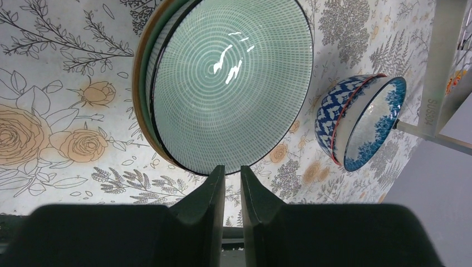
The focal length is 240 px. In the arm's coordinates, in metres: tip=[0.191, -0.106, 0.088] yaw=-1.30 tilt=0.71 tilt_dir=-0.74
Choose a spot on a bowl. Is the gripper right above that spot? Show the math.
Bowl: pixel (235, 64)
Where the gripper would land: (218, 153)
Gap right in the picture ≈ 0.031 m
Gap up in the picture ≈ 0.051 m
Picture right, in the arm's axes = (cos(yaw), sin(yaw)) = (cos(-1.30), sin(-1.30)) = (0.267, -0.964)
Picture up, in the arm's axes = (-sin(yaw), cos(yaw)) = (0.964, 0.267)
Move = gap right * picture right + gap up * picture up = 0.031 * (0.267, -0.964) + 0.051 * (0.964, 0.267) = (0.057, -0.016) m
New position = tip + move = (0.191, -0.106) + (0.057, -0.016) = (0.248, -0.122) m
Distance to move = sqrt(0.057^2 + (-0.016)^2) = 0.059 m
Lined up (within 0.02 m)? 0.059 >= 0.02, so no
